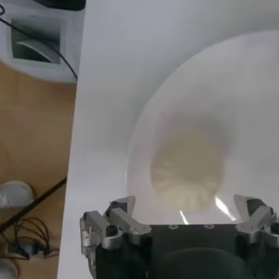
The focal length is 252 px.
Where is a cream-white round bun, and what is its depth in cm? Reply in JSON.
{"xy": [187, 171], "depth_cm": 28.0}
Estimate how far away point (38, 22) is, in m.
0.807
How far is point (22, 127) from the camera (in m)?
1.106
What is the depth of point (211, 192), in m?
0.282
